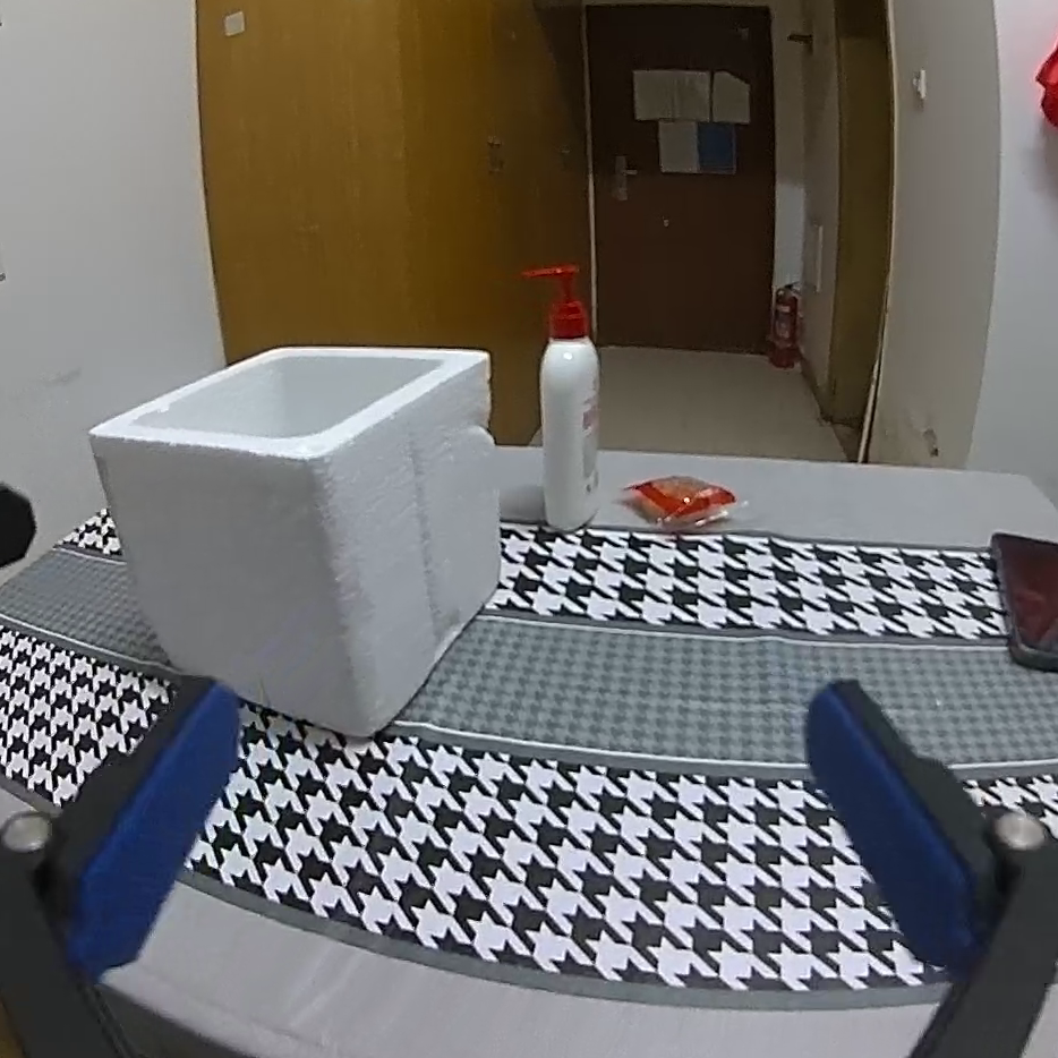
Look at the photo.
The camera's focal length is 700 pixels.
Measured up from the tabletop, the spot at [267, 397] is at 13.6 centimeters.
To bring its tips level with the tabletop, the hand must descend 17.6 centimeters.
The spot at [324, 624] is 7.9 centimeters above the tabletop.
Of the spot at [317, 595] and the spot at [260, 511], the spot at [260, 511] is higher.
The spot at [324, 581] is 10.3 centimeters above the tabletop.
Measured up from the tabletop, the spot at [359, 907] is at 0.0 centimeters.
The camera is 26.4 centimeters above the tabletop.
